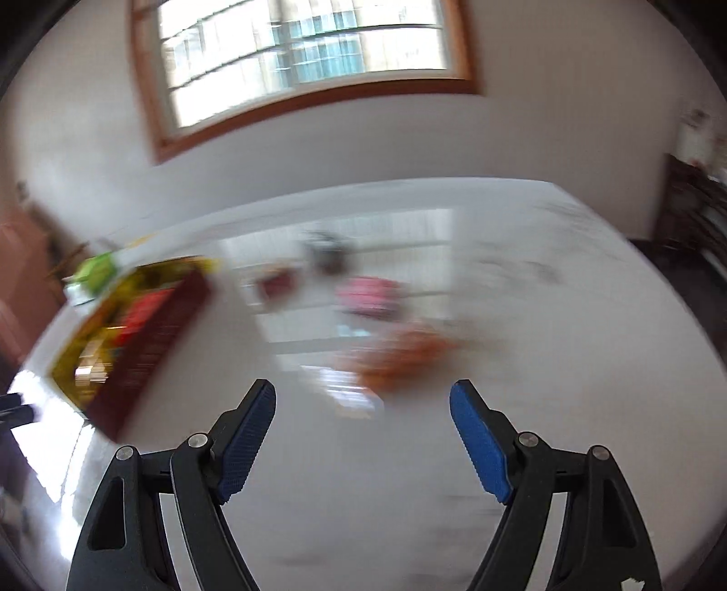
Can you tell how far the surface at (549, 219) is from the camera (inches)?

approximately 13.8 inches

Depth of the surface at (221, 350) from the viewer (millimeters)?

approximately 237 millimeters

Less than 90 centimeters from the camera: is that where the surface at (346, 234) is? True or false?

true

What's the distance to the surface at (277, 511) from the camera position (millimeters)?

approximately 125 millimeters

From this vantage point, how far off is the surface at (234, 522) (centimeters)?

approximately 11.8 centimeters

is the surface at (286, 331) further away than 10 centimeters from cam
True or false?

true

